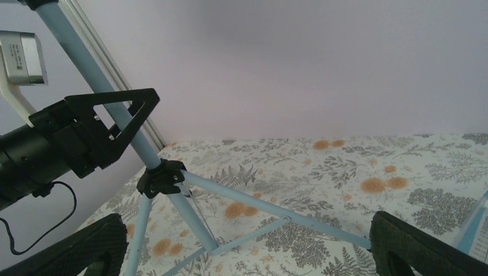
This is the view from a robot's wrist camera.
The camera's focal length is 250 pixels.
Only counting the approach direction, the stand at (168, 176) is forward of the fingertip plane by 7.2 in.
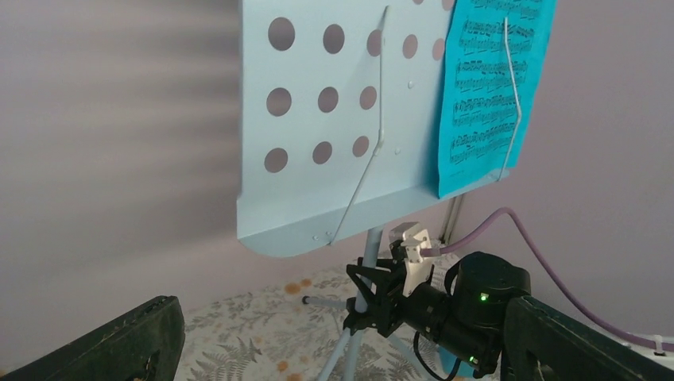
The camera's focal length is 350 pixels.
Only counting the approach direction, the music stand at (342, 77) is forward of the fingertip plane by 8.2 in.
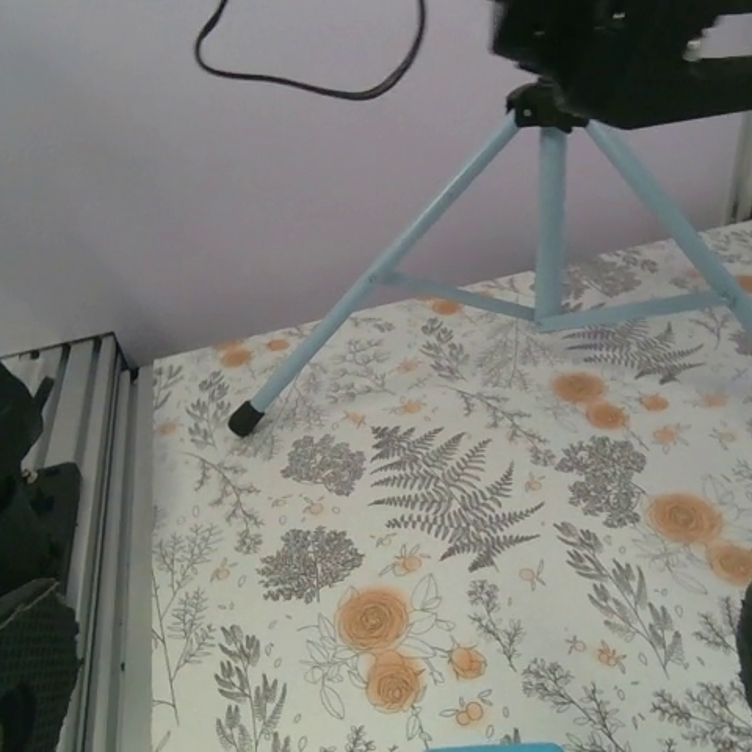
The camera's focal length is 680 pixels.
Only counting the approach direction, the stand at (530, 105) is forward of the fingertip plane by 16.2 in.
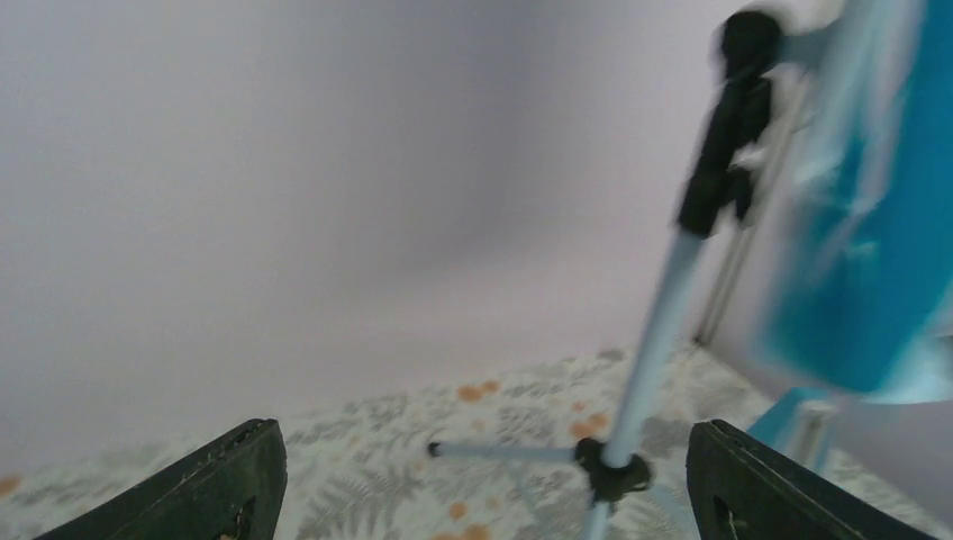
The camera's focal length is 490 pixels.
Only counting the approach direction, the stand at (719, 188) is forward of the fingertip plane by 7.2 in.
